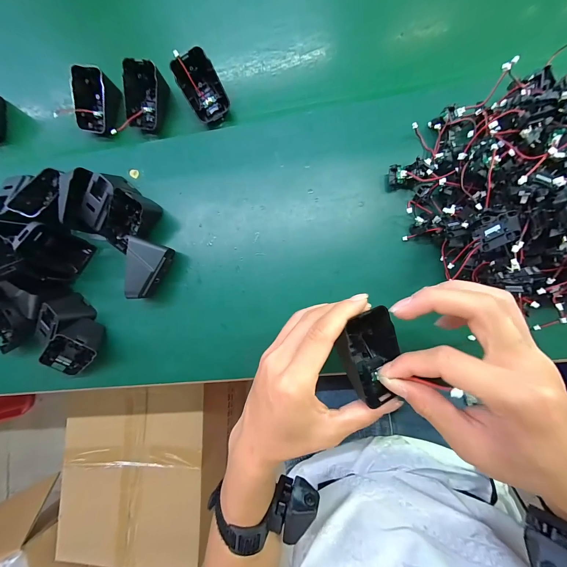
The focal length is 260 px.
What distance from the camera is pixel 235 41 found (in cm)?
73.6

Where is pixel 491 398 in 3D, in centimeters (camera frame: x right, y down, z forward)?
(11.4, 6.3, 14.5)

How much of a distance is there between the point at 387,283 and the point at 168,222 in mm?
265

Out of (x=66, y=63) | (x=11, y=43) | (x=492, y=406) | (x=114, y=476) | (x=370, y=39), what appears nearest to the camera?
(x=492, y=406)

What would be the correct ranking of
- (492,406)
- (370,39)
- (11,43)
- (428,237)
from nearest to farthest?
1. (492,406)
2. (428,237)
3. (11,43)
4. (370,39)

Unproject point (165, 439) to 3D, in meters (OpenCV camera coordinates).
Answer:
(-0.299, 0.394, 0.668)

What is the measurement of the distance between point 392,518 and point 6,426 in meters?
1.66

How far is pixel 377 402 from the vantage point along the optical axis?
0.643 feet

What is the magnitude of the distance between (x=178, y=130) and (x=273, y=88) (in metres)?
0.13

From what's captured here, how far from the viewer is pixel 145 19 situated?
61.8cm

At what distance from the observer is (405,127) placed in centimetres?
28.9

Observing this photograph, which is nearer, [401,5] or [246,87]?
[246,87]

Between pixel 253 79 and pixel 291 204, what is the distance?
0.558ft

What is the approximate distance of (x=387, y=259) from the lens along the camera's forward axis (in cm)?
28.6

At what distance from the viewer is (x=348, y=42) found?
77.9cm

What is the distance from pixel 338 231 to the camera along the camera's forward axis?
0.962 ft

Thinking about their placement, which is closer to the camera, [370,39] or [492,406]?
[492,406]

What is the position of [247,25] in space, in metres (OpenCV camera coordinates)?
(-0.100, -0.703, 0.720)

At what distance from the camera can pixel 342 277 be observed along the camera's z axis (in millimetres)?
291

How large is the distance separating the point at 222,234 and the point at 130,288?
11.4 centimetres

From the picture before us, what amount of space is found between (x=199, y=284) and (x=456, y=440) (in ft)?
0.89

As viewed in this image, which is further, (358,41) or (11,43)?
(358,41)

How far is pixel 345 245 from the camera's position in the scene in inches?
11.50
